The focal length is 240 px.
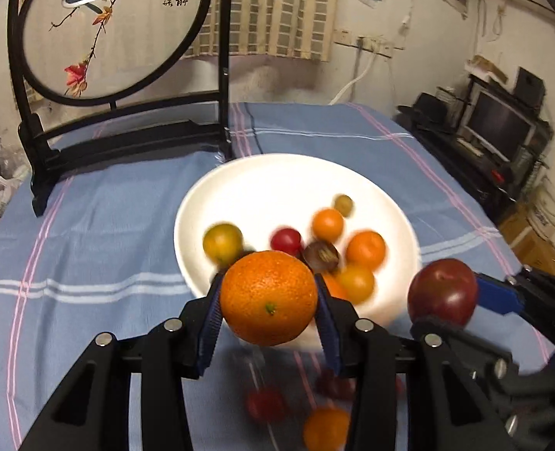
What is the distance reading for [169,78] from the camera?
76.6cm

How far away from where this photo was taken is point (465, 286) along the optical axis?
82 millimetres

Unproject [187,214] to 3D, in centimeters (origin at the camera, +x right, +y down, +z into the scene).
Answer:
(-9.1, -1.1, 22.9)

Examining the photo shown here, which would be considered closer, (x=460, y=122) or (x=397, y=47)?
(x=397, y=47)

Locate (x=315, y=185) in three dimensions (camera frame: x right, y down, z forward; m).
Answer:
(0.052, -0.054, 0.315)

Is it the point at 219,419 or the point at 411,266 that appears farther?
the point at 411,266

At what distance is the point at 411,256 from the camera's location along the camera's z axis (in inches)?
8.77

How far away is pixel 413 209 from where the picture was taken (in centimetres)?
32.3

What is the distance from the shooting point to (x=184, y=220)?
0.728ft

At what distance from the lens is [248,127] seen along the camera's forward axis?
1.446 feet

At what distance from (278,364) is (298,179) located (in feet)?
0.751

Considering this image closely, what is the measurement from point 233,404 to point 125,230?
221 mm

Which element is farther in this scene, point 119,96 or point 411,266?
point 119,96

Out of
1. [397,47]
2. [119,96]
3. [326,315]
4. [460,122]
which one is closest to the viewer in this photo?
[326,315]

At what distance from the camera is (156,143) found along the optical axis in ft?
1.043

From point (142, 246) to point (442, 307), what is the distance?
0.265 meters

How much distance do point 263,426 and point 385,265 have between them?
0.645ft

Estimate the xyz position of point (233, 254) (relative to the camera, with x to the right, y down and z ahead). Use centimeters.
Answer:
(-3.7, 2.5, 20.2)

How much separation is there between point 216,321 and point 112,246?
20.8cm

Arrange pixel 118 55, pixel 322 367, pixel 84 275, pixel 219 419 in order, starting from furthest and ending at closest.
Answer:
pixel 118 55 > pixel 84 275 > pixel 322 367 > pixel 219 419

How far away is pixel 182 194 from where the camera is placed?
0.970 ft

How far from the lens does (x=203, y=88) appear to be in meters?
0.850

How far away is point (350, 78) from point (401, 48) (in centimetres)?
38.5
